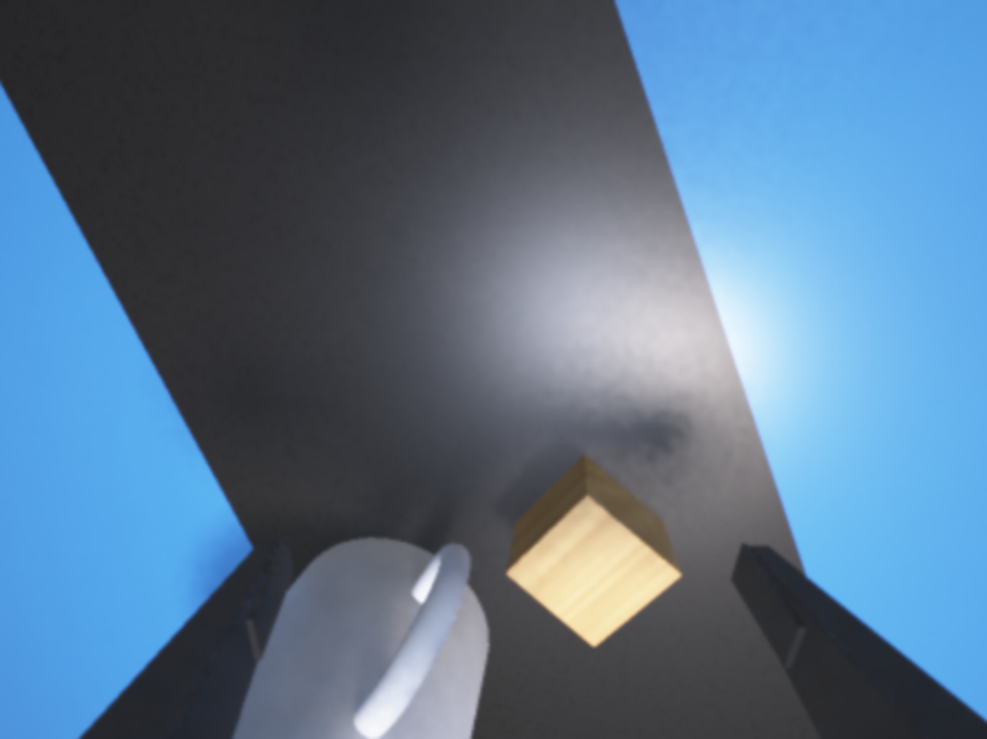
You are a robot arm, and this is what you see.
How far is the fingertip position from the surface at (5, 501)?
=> 27.5 centimetres
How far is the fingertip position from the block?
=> 5.8 centimetres
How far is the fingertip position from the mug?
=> 7.0 centimetres
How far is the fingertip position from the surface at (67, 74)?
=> 23.9 centimetres
